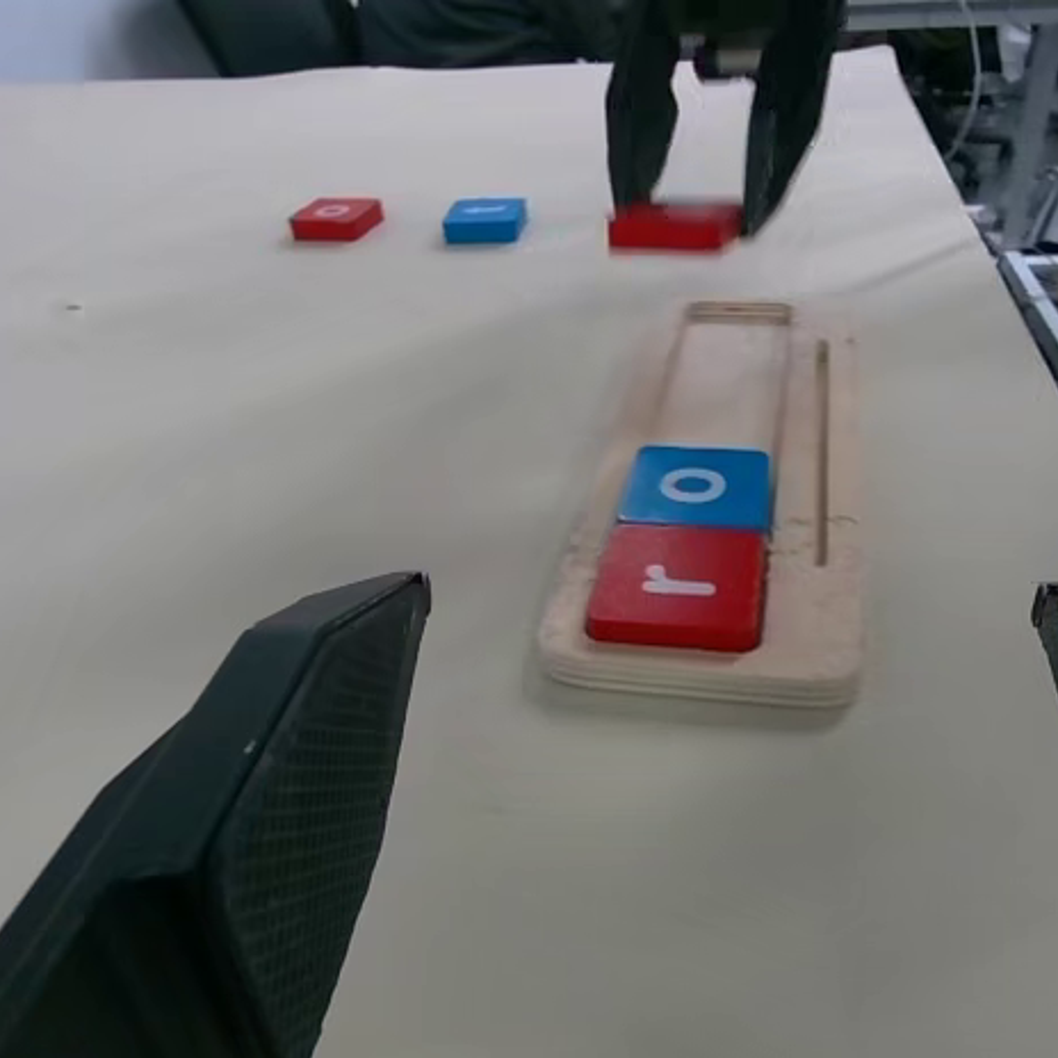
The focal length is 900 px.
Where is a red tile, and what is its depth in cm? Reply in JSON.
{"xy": [331, 217], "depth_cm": 34.9}
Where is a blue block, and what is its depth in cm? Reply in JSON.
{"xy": [477, 217], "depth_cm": 32.8}
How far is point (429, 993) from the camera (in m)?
0.082
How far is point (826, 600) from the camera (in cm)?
15.7
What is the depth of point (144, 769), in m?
0.060
